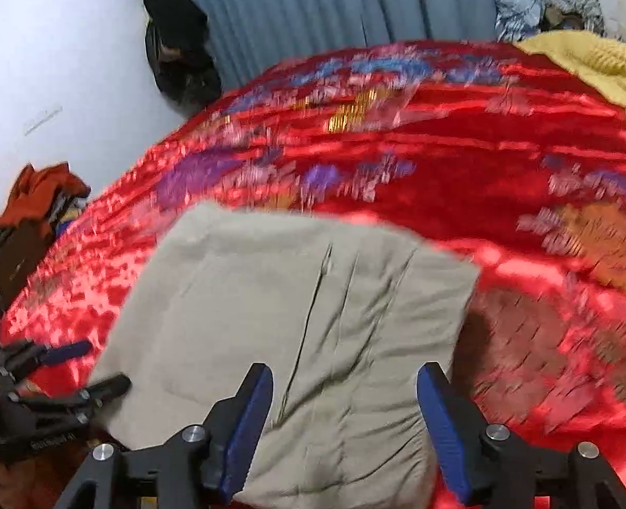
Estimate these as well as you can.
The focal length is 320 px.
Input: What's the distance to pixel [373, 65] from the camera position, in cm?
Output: 90.2 cm
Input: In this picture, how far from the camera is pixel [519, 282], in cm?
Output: 19.7 cm
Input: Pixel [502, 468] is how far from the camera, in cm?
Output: 5.3 cm
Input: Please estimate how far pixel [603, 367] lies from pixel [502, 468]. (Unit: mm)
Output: 149 mm
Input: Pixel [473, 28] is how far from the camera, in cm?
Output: 152.9 cm
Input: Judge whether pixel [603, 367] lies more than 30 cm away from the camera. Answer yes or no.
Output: No
